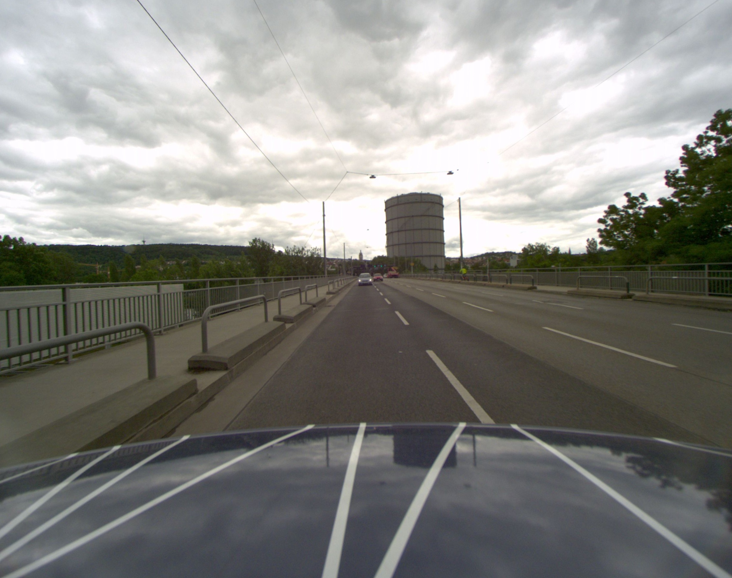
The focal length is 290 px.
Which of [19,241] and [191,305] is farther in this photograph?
[19,241]

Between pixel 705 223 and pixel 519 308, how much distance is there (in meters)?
8.90

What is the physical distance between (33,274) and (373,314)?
56354mm

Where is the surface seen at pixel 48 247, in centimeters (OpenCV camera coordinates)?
(-4463, -579, 4056)

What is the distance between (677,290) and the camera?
1310 cm

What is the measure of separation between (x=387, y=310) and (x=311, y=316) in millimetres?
3520

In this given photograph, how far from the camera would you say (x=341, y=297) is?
2059cm

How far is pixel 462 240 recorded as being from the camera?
42.4 meters

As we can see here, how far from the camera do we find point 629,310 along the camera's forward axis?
10.7 meters

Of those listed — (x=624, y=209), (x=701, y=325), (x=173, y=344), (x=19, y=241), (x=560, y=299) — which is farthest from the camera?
(x=19, y=241)

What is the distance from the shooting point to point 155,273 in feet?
153

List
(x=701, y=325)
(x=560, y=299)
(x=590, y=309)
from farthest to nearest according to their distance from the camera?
1. (x=560, y=299)
2. (x=590, y=309)
3. (x=701, y=325)

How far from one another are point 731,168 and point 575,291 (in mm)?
8399

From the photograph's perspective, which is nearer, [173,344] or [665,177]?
[173,344]

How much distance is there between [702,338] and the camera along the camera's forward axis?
650 cm

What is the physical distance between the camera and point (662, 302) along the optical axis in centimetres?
1073

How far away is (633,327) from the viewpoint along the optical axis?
7.87 m

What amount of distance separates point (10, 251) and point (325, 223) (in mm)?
39693

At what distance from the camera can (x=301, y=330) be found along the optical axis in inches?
351

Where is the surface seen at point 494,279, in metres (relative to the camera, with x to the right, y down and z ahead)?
(13.51, -1.03, 31.24)

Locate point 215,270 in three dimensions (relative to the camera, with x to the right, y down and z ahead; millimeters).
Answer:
(-22003, -2710, 42670)

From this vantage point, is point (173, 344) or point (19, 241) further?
point (19, 241)

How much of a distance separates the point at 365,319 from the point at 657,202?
22778 mm
